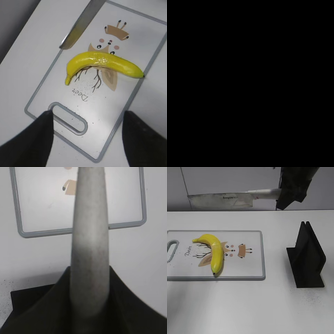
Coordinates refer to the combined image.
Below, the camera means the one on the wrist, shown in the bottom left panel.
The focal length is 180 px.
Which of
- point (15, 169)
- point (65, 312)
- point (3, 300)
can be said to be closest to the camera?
point (65, 312)

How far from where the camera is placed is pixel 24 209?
302 millimetres

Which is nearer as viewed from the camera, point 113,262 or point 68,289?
point 68,289

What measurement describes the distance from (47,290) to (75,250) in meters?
0.258

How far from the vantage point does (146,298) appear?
34.1cm

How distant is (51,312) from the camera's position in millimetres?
71

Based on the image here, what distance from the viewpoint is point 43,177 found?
29.8 cm

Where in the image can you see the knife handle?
(89, 234)

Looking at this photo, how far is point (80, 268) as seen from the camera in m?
0.080

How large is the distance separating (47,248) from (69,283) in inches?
9.08

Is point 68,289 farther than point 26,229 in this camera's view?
No

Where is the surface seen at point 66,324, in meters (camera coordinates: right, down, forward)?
(-0.007, 0.032, 0.079)

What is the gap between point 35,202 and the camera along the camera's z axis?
303 millimetres

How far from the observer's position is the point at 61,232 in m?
0.311

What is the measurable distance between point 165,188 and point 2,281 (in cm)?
33.0

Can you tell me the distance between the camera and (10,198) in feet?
0.993

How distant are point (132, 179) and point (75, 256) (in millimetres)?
276

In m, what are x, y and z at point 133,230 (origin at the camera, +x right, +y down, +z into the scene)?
(0.091, -0.036, 0.326)
